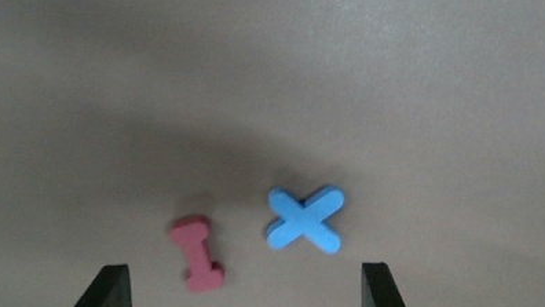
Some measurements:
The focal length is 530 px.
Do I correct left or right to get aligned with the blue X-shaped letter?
Right
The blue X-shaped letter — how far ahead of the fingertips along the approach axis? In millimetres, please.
62 mm
